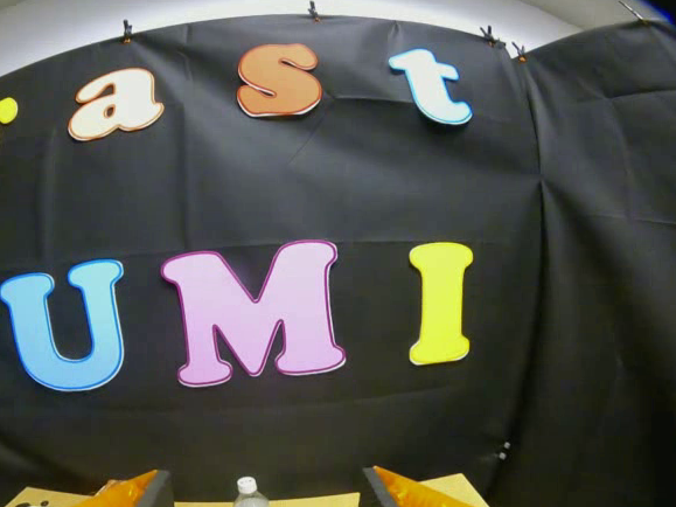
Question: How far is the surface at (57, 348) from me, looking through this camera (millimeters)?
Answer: 659 millimeters

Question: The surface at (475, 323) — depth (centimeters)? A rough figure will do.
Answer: 87 centimeters

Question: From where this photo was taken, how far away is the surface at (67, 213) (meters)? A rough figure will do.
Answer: 0.70 meters

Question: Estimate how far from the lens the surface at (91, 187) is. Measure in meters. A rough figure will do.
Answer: 0.72 meters

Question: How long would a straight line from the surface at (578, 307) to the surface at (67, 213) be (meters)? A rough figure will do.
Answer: 1.25 meters

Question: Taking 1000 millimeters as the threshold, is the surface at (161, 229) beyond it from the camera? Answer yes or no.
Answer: no

